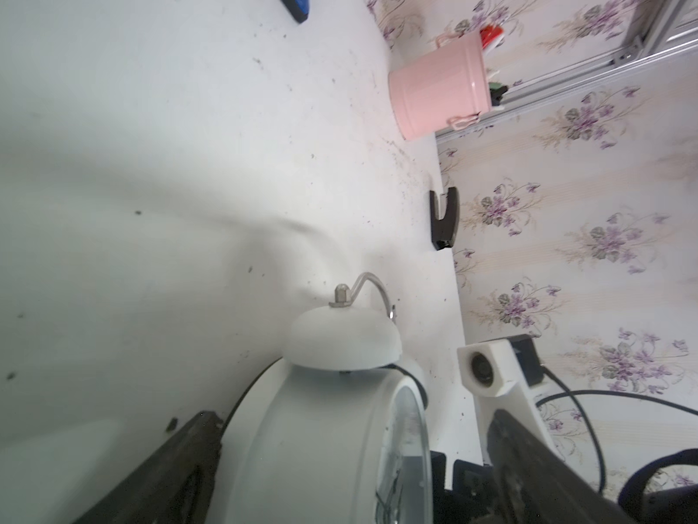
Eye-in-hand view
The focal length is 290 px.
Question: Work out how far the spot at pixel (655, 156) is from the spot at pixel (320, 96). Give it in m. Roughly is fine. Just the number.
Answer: 0.68

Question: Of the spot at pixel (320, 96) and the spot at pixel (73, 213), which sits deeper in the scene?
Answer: spot at pixel (320, 96)

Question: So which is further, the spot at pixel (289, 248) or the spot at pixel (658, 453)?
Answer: spot at pixel (658, 453)

